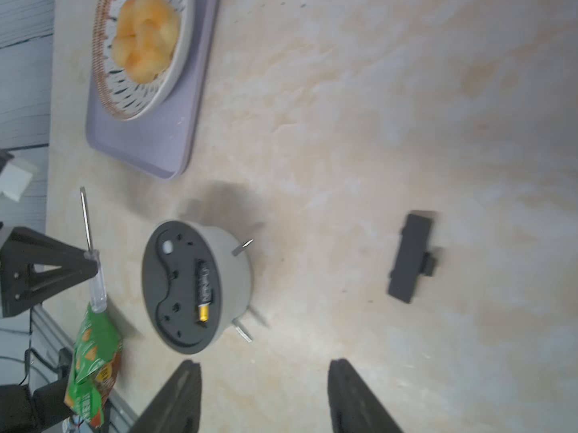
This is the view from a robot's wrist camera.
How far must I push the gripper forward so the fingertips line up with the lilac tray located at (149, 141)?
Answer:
The lilac tray located at (149, 141) is 30.0 cm ahead.
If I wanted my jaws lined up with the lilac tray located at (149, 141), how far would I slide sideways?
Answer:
My estimate is 15.9 cm left.
